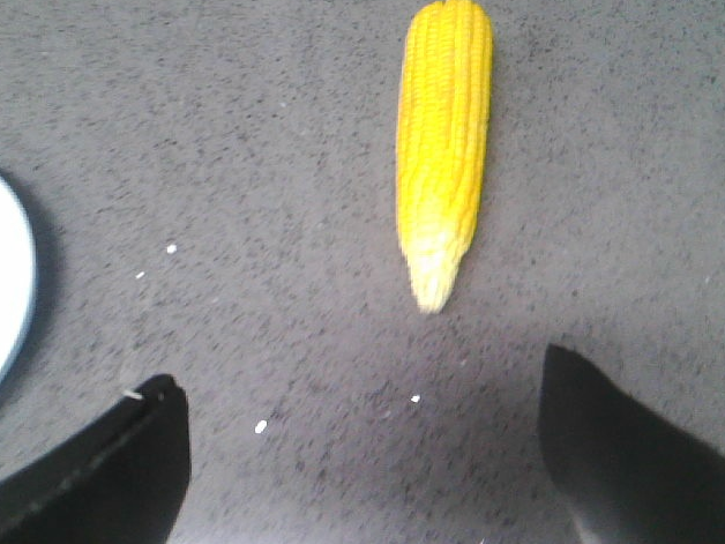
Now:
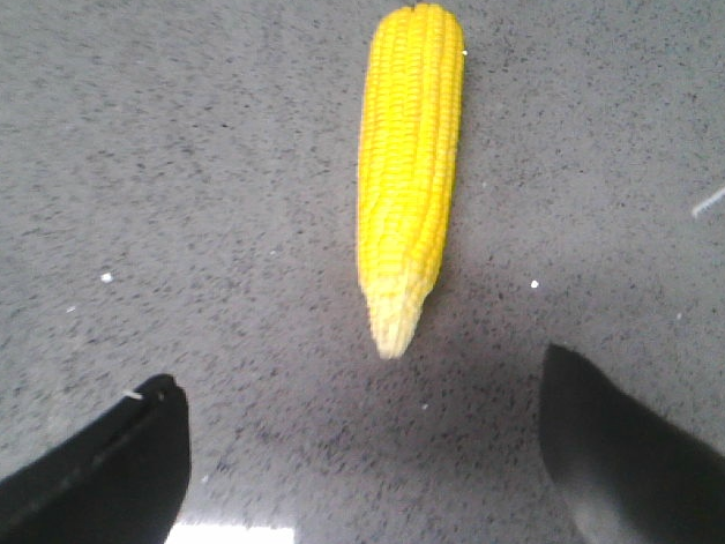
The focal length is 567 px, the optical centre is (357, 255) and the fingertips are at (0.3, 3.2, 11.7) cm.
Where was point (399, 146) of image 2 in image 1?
[434, 120]
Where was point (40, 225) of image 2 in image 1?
[113, 204]
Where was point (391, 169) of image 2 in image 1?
[428, 140]
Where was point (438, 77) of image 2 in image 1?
[468, 59]
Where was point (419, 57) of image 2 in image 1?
[451, 42]
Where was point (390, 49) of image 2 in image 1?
[424, 37]
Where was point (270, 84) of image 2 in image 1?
[315, 79]
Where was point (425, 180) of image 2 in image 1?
[459, 149]
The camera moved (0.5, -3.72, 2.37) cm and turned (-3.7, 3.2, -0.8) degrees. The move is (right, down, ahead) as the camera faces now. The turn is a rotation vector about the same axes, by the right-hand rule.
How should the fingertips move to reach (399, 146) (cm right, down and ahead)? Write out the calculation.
In image 1: (434, 120)
Lens distortion: small
With the camera's turn undone = (434, 120) rotated by (3.7, -3.2, 0.8) degrees = (405, 82)
Shift in y = 82 − 146 = -64 px
Pixels from centre = 82 − 255 = -173 px
Depth = (focal length × move down − pixels from centre × move ahead) ÷ shift = (567 × (-3.72) − (-173) × 2.37) ÷ (-64) = (-2109.24 − (-410.01)) ÷ (-64) = -1699.23 ÷ (-64) = 26.6 cm
Right of the camera = (x − centre x) × depth ÷ focal length = (399 − 357) × 26.6 ÷ 567 = 2.0 cm
Down from the camera = (y − centre y) × depth ÷ focal length = (146 − 255) × 26.6 ÷ 567 = -5.1 cm
From the fingertips = (right, down, depth) − fingertips = (2.0, -5.1, 26.6) − (0.3, 3.2, 11.7) = (1.7, -8.3, 14.9) cm
Between the fingers? no
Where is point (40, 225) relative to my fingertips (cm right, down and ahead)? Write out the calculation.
In image 1: (113, 204)
Lens distortion: small
With the camera's turn undone = (113, 204) rotated by (3.7, -3.2, 0.8) degrees = (73, 161)
Shift in y = 161 − 225 = -64 px
Pixels from centre = 161 − 255 = -94 px
Depth = (focal length × move down − pixels from centre × move ahead) ÷ shift = (567 × (-3.72) − (-94) × 2.37) ÷ (-64) = (-2109.24 − (-222.78)) ÷ (-64) = -1886.46 ÷ (-64) = 29.5 cm
Right of the camera ≈ -16.3 cm
Down from the camera ≈ -1.5 cm
From the fingertips = (right, down, depth) − fingertips = (-16.3, -1.5, 29.5) − (0.3, 3.2, 11.7) = (-16.6, -4.7, 17.8) cm
Between the fingers? no
